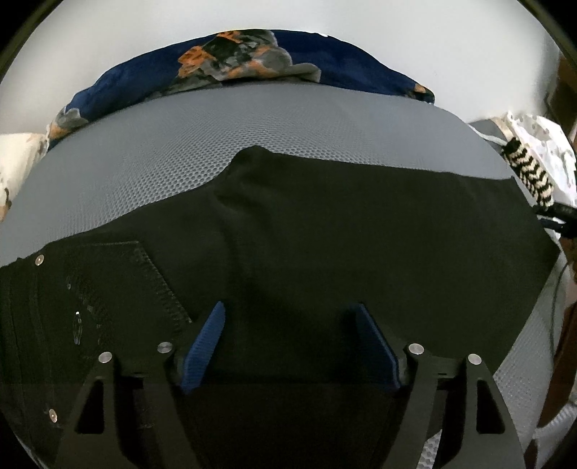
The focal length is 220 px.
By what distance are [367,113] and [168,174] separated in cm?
32.2

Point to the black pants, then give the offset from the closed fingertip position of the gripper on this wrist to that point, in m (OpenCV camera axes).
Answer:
(325,235), offset (0.026, -0.041, 0.024)

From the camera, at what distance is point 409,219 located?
0.174 m

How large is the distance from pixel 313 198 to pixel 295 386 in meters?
0.132

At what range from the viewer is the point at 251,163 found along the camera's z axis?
0.177 metres

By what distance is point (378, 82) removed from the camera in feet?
1.252

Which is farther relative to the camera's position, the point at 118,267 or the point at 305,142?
the point at 305,142

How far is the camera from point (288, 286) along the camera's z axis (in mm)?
130

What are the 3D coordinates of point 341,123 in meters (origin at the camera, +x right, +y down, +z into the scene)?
(0.076, -0.171, 0.275)

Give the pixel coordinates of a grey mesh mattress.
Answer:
[252, 130]

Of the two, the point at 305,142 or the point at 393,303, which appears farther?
the point at 305,142

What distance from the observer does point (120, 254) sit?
124 mm

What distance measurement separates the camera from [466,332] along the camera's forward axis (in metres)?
0.122

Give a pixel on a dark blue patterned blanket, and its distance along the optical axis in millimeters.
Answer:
(252,61), 315 millimeters

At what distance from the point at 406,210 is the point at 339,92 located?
326 mm

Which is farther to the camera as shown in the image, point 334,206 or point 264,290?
point 334,206

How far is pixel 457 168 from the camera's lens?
0.262 metres

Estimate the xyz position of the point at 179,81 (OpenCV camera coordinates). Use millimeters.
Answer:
(-216, -324, 313)

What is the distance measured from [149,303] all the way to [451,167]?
397mm

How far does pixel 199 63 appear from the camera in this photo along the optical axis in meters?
0.294
